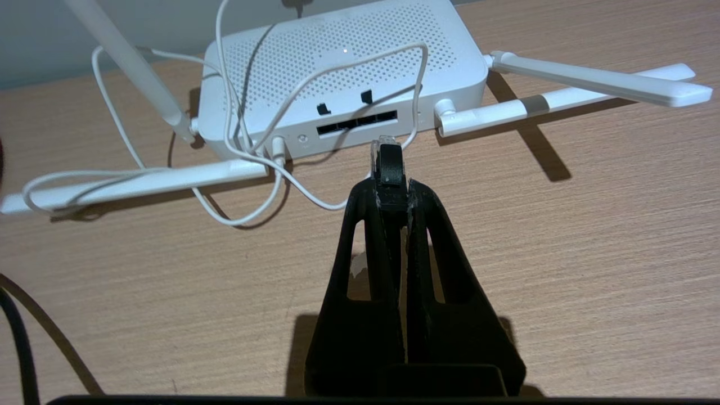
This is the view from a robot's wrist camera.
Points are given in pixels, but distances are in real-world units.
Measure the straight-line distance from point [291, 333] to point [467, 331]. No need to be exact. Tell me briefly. Around 141 millimetres.
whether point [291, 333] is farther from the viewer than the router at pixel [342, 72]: No
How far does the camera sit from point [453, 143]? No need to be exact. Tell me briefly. 253 millimetres, roughly.
